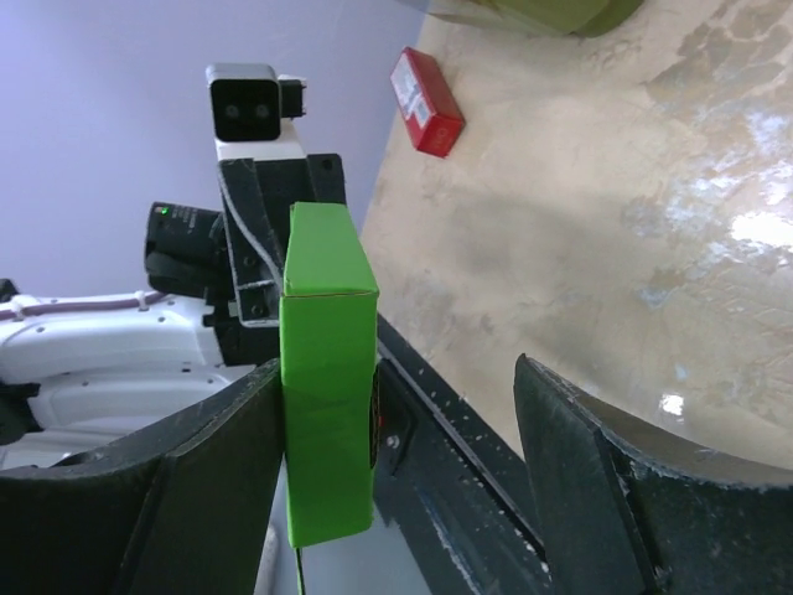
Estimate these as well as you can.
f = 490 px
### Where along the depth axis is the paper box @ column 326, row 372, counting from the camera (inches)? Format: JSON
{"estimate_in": 5.1}

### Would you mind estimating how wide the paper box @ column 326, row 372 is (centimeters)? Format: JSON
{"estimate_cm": 2.4}

